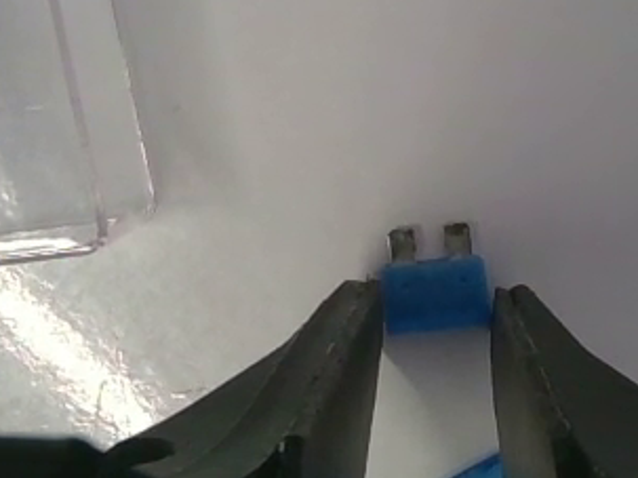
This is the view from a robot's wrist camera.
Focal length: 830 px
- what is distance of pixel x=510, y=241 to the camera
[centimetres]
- 14.8 cm
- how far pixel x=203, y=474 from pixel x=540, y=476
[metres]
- 0.034 m
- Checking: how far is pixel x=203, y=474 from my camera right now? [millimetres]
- 69 mm
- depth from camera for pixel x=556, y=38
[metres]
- 0.138 m
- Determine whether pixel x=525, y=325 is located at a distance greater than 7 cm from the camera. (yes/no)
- yes
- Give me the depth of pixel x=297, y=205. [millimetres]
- 152 mm
